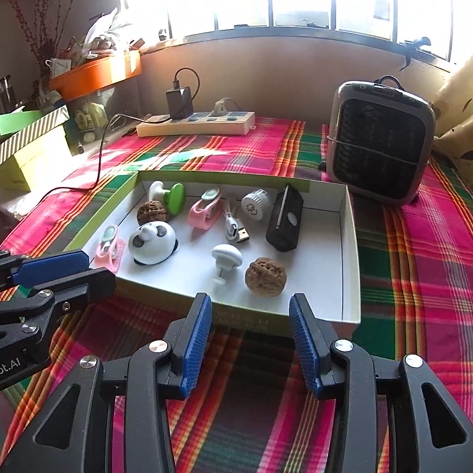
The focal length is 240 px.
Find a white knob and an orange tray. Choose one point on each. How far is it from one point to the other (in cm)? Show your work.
White knob: pixel (226, 255), depth ≈ 18.2 cm
Orange tray: pixel (96, 74), depth ≈ 38.3 cm
Gap in the image plane ≈ 51.8 cm
Depth gap = 38.3 − 18.2 = 20.1 cm
Total distance = √(gap in the image plane² + depth gap²) = √(51.8² + 20.1²) = 55.6 cm
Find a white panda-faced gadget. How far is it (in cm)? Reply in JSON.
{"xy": [151, 243], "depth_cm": 20.1}
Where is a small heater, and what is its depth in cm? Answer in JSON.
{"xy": [380, 151], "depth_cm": 21.4}
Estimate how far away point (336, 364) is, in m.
0.073
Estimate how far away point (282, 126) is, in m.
0.445
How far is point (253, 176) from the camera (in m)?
0.237
